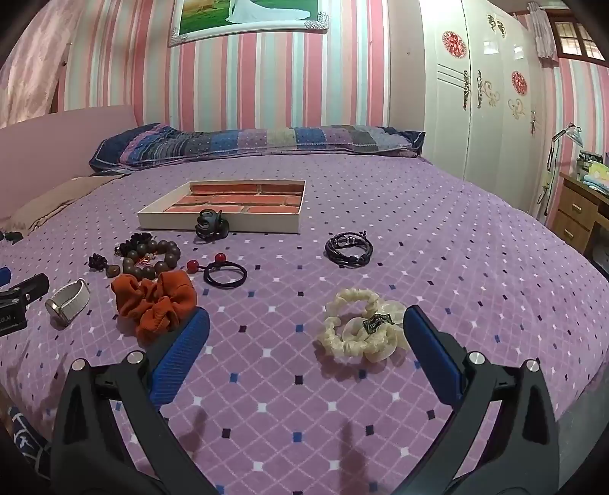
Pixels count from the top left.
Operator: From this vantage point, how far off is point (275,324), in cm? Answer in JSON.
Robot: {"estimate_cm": 21}
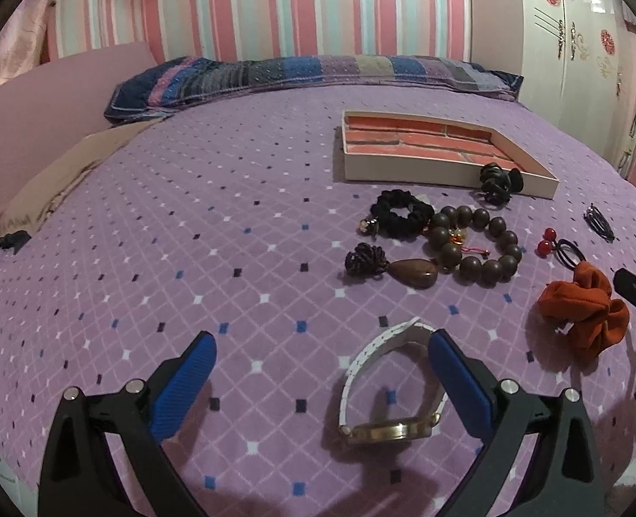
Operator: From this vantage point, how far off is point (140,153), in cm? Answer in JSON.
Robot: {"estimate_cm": 51}
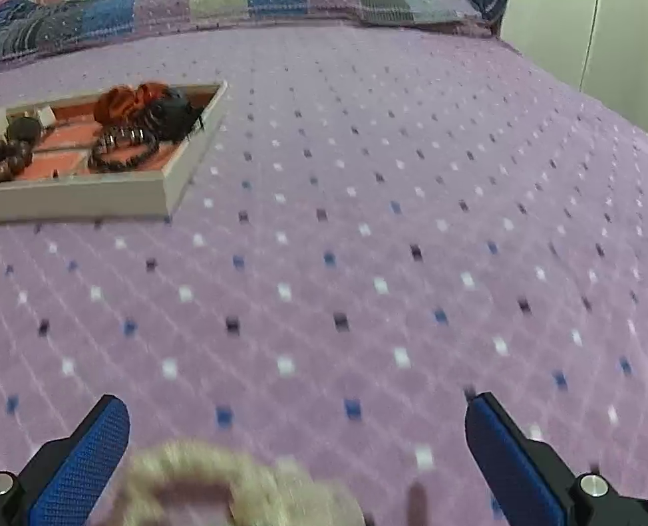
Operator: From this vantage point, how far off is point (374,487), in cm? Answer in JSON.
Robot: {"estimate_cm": 14}
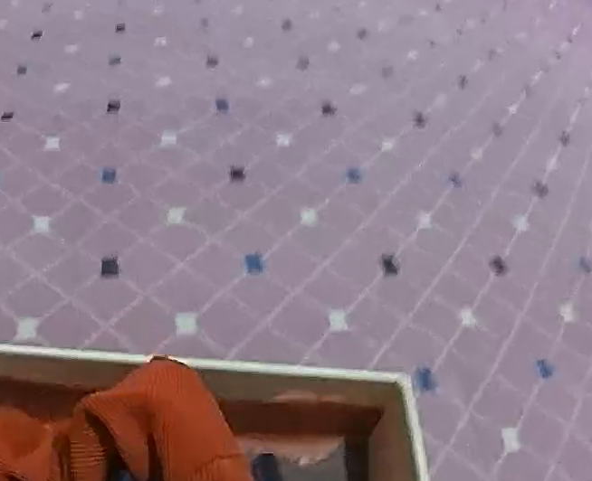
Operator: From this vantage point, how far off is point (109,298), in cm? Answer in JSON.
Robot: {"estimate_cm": 18}
